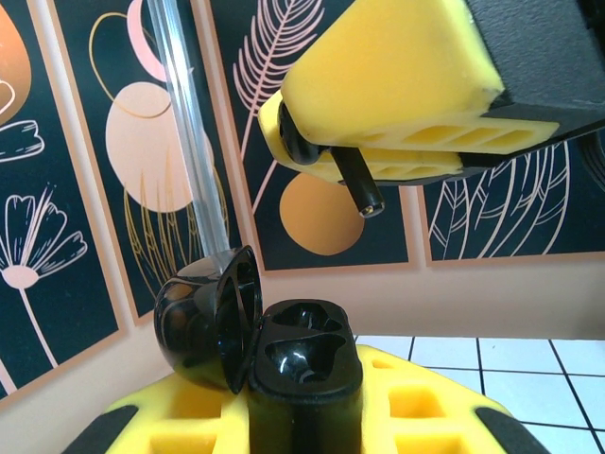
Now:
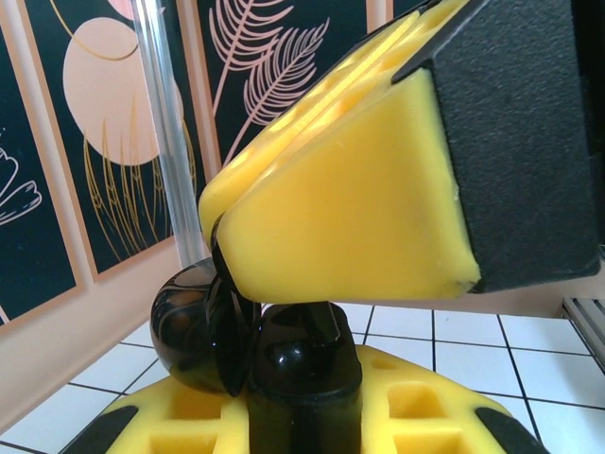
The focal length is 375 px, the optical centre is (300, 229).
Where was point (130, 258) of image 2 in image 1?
hidden
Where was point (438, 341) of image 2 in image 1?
[485, 371]
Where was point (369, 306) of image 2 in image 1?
[408, 338]
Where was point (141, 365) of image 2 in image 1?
hidden
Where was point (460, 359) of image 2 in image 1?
[512, 389]
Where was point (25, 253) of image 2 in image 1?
[72, 300]
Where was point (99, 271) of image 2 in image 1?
[140, 315]
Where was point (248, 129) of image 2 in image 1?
[275, 170]
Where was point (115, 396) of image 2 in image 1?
hidden
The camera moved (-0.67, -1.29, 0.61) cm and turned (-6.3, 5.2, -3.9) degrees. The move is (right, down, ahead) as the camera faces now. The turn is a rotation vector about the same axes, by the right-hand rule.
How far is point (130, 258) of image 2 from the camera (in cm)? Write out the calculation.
Match in image 1: hidden, so can't triangulate
Depth by eye ~ 69.4 cm
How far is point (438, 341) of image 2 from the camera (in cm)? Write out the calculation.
Match in image 1: (485, 371)
Lens distortion: small
Without the rotation = (485, 371) rotated by (6.3, -5.2, 3.9) degrees = (431, 331)
Shift in y = 331 - 341 = -10 px
Pixels from centre = 331 - 229 = 102 px
Depth = (focal length * move down - pixels from centre * move ahead) / shift = (375 * (-1.29) - 102 * 0.61) / (-10) = (-483.75 - 62.22) / (-10) = -545.97 / (-10) = 54.6 cm
